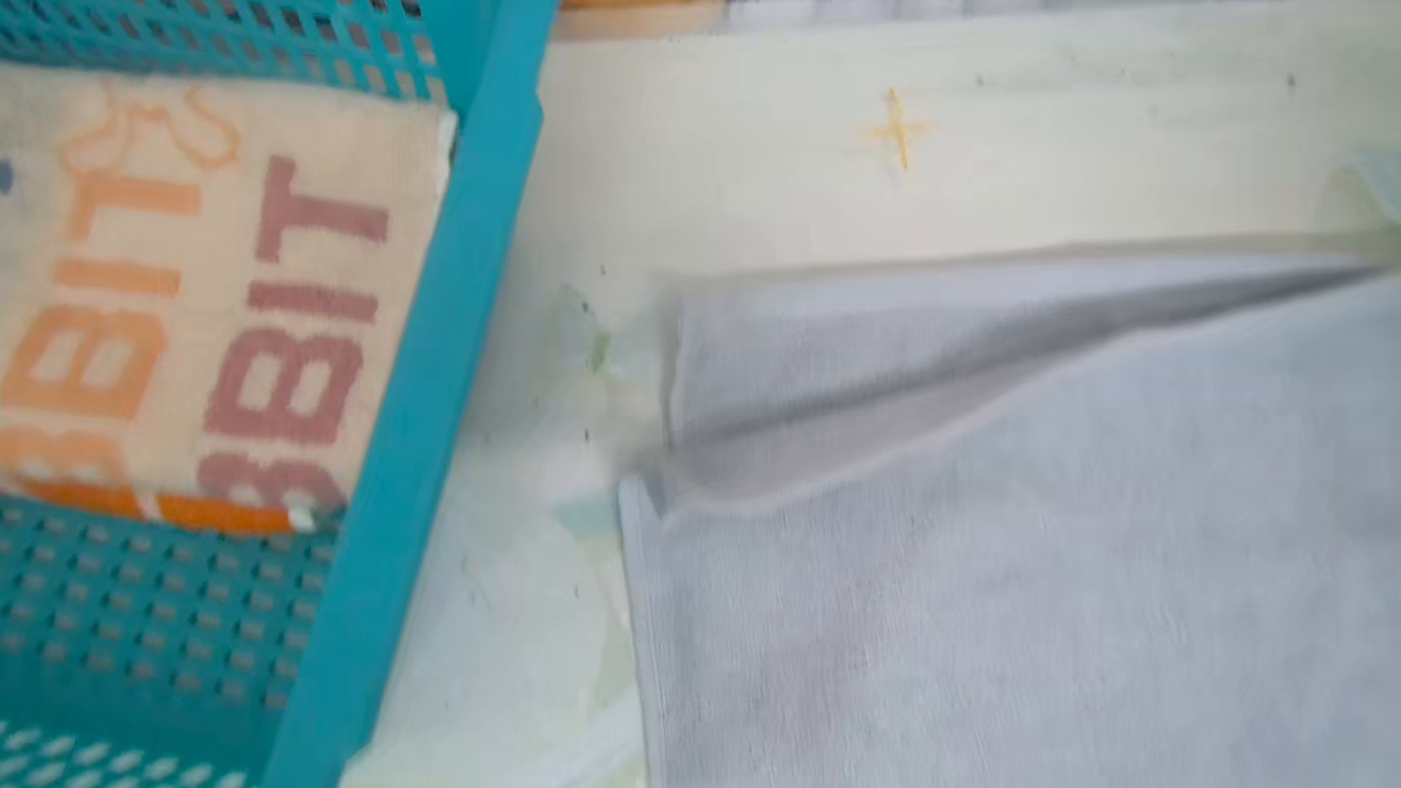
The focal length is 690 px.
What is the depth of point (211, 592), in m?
0.234
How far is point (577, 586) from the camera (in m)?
0.239
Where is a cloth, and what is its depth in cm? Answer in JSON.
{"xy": [96, 273], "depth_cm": 22.0}
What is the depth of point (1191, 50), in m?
0.299
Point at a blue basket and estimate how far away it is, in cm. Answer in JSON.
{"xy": [69, 705], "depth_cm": 22.2}
